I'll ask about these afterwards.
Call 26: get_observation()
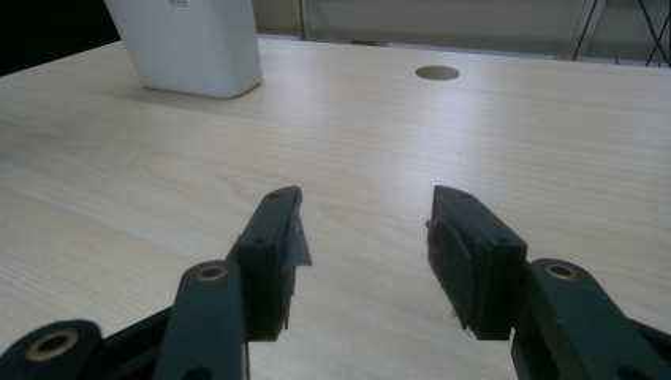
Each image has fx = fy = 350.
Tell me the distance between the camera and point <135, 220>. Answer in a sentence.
The camera is 21.7 cm from point <135, 220>.
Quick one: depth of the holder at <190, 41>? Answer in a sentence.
I'd estimate 32.8 cm.
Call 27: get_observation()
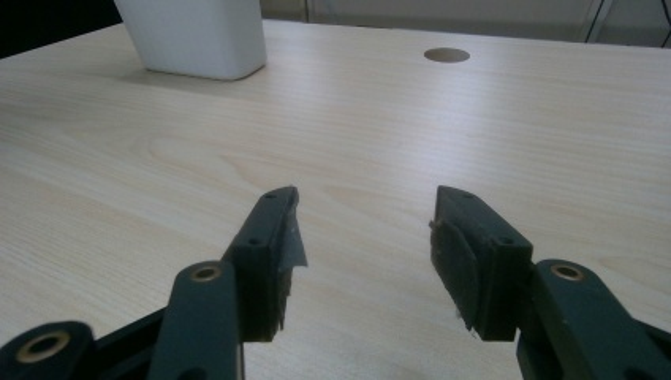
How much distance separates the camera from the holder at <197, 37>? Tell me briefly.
Depth: 32.9 cm.
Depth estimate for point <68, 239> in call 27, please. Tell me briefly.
Roughly 19.2 cm.
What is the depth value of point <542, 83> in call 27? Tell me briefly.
31.5 cm or so.
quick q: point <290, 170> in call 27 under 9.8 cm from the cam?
No.
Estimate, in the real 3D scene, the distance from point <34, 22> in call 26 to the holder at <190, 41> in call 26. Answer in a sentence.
My estimate is 62.7 cm.
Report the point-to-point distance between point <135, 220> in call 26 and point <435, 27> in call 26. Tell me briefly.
About 154.9 cm, straight-line.
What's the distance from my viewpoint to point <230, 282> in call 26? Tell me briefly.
Approximately 6.5 cm.
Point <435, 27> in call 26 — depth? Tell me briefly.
Depth: 147.1 cm.
